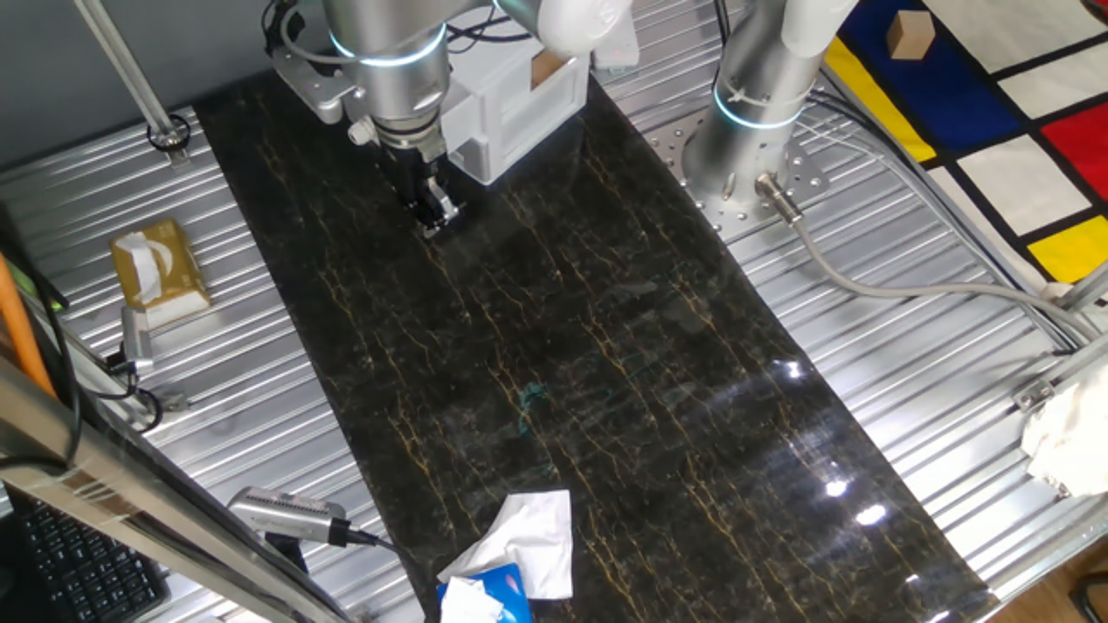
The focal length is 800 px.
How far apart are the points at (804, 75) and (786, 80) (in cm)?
2.3
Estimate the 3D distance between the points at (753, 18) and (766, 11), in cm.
3.0
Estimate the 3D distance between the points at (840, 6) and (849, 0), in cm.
1.3
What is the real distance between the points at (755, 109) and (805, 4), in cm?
19.1
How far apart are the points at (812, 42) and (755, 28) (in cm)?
7.0
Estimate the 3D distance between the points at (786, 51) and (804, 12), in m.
0.073
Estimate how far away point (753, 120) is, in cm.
107.0
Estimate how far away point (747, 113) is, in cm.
106.5
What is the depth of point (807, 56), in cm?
96.9
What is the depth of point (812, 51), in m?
0.964
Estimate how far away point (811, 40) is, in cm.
94.2
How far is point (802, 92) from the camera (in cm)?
103.4
